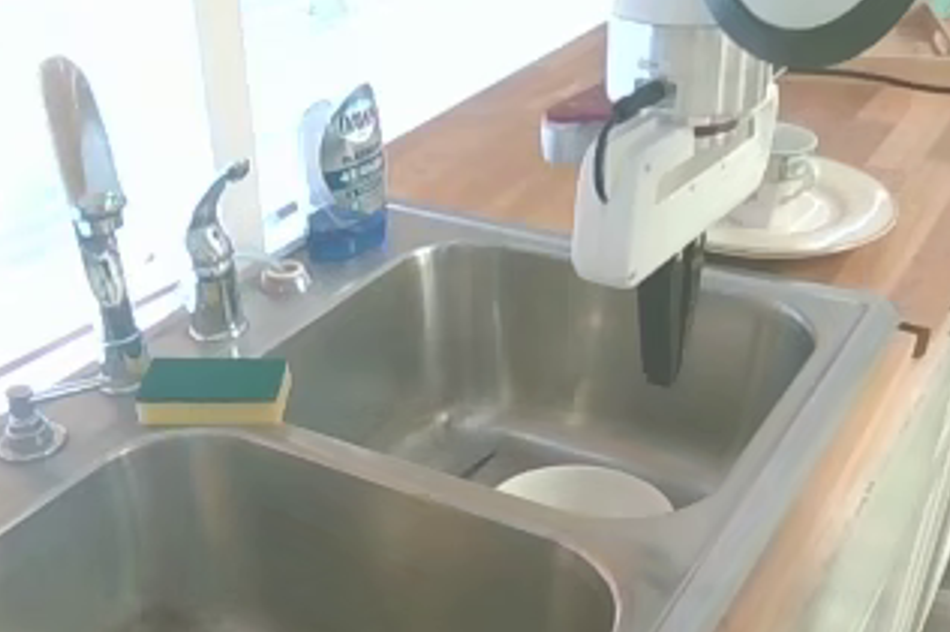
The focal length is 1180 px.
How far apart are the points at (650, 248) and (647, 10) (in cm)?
12.2
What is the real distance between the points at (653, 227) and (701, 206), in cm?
6.3
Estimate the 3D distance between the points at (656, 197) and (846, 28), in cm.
15.7
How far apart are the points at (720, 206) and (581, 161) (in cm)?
13.1
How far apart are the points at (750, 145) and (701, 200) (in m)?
0.07
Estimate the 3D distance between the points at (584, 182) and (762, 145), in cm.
18.2
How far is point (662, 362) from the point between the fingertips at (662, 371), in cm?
1.5
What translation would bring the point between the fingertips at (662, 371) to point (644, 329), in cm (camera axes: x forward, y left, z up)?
-2.2, 1.5, 2.5
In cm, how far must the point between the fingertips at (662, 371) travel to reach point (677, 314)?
4.8
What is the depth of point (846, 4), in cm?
48.5
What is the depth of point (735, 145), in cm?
70.8
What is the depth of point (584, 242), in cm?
62.6
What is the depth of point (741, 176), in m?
0.72
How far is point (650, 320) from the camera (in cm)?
72.4
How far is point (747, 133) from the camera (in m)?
0.72
